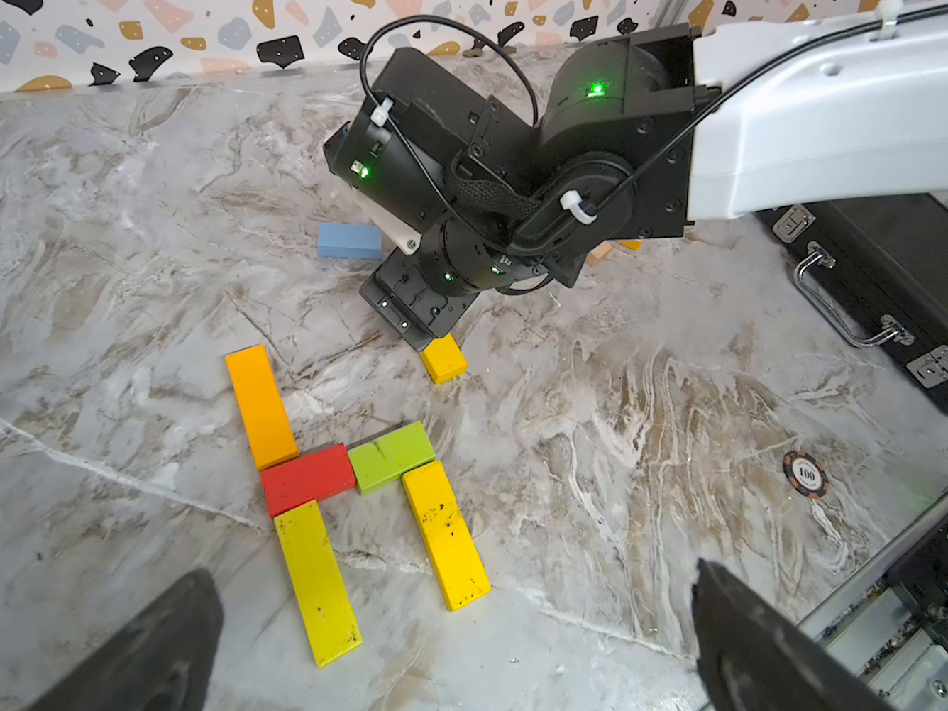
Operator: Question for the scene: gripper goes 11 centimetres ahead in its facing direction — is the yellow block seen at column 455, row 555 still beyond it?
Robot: Yes
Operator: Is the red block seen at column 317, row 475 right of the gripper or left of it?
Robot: Left
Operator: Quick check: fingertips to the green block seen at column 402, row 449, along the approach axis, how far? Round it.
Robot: 0.22 metres
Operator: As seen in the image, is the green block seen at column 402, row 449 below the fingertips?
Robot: No
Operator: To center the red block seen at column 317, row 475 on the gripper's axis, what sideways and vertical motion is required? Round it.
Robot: Left: 0.10 metres; down: 0.15 metres
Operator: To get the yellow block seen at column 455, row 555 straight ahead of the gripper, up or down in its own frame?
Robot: Down
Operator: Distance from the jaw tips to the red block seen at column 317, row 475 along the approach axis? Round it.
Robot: 0.19 metres
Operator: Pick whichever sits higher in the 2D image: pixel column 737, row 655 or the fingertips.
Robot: The fingertips
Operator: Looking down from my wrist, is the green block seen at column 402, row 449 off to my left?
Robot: Yes
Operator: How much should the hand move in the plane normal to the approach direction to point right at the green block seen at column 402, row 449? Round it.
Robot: Left: 0.04 metres; down: 0.15 metres
